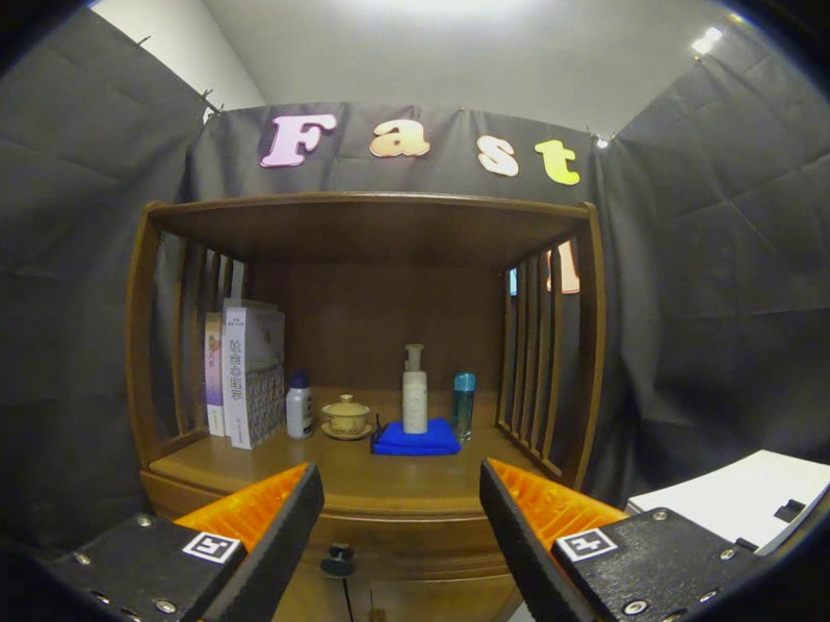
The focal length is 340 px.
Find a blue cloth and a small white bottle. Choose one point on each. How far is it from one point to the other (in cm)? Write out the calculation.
Blue cloth: pixel (434, 443), depth ≈ 49.7 cm
Small white bottle: pixel (300, 393), depth ≈ 52.9 cm
Difference across the image ≈ 23.2 cm
Depth difference = 52.9 − 49.7 = 3.2 cm
Total distance = √(difference across the image² + depth difference²) = √(23.2² + 3.2²) = 23.4 cm
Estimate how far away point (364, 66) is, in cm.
166.2
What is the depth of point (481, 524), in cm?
30.1
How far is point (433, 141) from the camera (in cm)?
108.1
